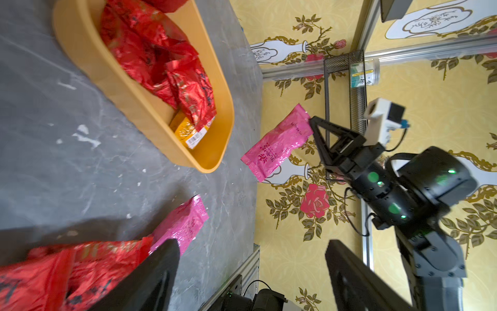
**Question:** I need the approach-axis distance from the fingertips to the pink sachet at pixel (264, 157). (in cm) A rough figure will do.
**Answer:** 20cm.

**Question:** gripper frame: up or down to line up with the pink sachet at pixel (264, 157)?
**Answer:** Down.

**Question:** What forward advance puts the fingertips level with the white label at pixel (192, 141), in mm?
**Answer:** 210mm.

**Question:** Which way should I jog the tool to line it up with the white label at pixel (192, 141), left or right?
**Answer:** Left.

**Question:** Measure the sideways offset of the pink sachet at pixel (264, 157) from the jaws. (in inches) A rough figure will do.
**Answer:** Right by 1in.

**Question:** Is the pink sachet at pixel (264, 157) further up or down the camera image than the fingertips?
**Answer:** Up.

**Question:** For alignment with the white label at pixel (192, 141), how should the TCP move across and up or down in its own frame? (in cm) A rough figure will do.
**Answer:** Left by 10cm, then down by 3cm.

